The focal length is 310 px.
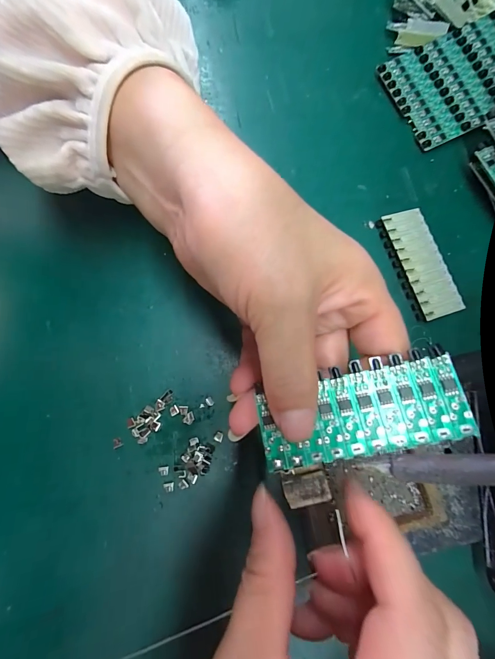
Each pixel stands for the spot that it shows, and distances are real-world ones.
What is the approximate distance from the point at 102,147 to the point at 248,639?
0.666ft

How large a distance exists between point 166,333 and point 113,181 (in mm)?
93

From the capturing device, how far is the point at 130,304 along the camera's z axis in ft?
0.681

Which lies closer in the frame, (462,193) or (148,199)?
(148,199)

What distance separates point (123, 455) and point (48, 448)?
0.046m

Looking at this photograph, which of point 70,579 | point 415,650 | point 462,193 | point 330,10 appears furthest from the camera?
point 330,10

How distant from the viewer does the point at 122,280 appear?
8.36 inches

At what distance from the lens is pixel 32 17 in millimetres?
129

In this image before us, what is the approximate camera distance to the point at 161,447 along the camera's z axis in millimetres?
190

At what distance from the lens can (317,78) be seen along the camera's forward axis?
0.246 m

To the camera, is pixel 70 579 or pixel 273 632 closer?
pixel 273 632

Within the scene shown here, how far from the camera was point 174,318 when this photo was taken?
205 millimetres

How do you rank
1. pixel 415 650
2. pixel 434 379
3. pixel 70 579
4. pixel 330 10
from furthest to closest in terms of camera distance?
pixel 330 10 > pixel 70 579 > pixel 434 379 > pixel 415 650

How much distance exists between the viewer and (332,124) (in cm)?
24.2

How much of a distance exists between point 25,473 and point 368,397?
202 mm

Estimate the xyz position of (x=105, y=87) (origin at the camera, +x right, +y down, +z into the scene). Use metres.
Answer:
(-0.060, -0.103, 0.130)

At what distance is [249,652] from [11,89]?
25.6 centimetres

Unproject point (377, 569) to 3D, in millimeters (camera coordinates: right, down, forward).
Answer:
(40, 75, 95)

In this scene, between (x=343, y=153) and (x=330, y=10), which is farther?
(x=330, y=10)

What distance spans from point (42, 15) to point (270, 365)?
6.77 inches

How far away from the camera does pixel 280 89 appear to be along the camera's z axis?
0.786ft

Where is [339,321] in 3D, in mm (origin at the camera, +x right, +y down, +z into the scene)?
(41, -4, 137)

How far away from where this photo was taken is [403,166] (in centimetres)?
23.2
